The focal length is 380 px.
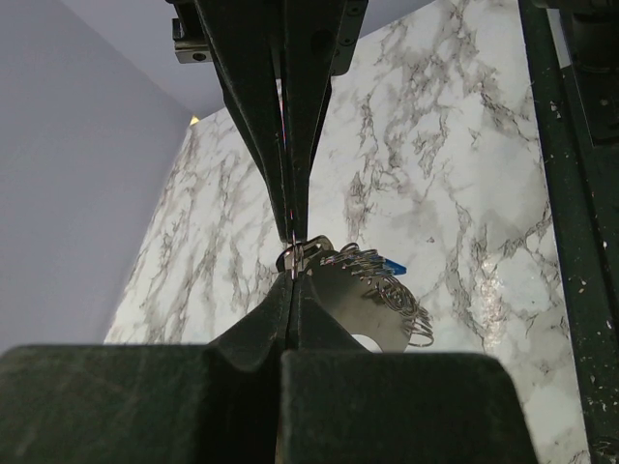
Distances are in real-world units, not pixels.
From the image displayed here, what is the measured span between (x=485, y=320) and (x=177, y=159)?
747 mm

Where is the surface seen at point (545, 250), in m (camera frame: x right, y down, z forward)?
(0.198, 0.012, 0.319)

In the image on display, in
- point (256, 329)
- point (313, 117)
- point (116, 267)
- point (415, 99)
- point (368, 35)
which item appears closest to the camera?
point (256, 329)

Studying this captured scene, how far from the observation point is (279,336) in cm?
8.6

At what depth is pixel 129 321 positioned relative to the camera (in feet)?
2.16

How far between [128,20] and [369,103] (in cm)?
54.2

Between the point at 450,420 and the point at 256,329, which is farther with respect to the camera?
the point at 256,329

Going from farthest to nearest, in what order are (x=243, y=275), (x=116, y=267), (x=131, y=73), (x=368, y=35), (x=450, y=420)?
(x=131, y=73), (x=116, y=267), (x=368, y=35), (x=243, y=275), (x=450, y=420)

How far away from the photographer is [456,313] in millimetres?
337

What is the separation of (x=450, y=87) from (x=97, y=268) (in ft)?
2.19

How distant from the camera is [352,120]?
21.80 inches

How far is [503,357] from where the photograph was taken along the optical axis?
29.9 centimetres

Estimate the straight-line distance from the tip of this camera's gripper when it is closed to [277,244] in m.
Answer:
0.38

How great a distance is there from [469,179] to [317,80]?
0.31m

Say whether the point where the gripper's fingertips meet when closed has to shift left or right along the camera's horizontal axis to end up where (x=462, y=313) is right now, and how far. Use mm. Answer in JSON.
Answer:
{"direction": "right", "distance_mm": 140}

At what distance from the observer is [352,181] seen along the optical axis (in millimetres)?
494

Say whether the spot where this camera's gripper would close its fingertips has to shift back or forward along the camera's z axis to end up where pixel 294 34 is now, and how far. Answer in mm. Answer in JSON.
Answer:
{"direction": "back", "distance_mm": 36}

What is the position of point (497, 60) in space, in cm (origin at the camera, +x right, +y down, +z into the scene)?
(22.1, -21.0, 44.6)

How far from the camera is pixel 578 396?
261 mm

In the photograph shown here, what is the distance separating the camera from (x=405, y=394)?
0.103 ft

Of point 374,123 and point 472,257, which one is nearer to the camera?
point 472,257

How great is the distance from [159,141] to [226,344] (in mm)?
877

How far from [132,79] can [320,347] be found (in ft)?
3.02

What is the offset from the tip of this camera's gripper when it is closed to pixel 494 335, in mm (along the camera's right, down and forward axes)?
(157, 63, 161)

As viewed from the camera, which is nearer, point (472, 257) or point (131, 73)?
point (472, 257)

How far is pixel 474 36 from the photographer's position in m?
0.49

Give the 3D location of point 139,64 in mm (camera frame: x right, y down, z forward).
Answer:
(-381, -382, 831)
